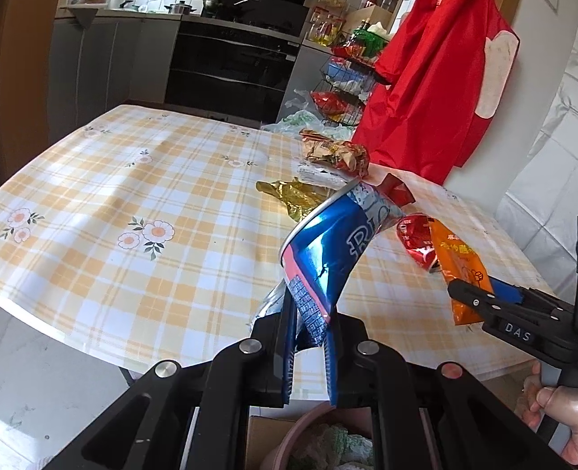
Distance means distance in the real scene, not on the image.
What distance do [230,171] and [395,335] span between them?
0.36m

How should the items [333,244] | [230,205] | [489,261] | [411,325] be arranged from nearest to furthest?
[333,244]
[411,325]
[230,205]
[489,261]

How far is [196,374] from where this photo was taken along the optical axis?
0.234 feet

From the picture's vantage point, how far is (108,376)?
0.52m

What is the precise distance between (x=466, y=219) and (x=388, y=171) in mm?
257

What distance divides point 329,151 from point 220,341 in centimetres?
42.5

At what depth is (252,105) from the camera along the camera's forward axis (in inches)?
74.32

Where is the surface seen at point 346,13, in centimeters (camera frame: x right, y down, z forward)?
(44.7, -182.9, 169.4)

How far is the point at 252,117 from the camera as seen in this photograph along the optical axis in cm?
194.7

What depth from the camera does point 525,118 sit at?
59.3cm

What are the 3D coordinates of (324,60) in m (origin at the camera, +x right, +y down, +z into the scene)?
(0.234, -1.230, 1.652)

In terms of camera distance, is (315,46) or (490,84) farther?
(315,46)

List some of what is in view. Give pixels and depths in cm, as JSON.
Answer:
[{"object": "crushed blue drink can", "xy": [332, 239], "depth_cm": 9.4}, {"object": "red apron", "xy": [435, 73], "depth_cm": 54.3}, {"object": "pink trash bin", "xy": [282, 449], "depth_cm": 23.9}]

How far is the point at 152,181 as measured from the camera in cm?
36.9

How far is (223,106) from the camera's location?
6.161ft

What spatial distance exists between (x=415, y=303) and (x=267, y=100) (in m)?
1.92

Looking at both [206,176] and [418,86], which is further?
[418,86]

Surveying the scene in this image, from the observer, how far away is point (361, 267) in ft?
1.18
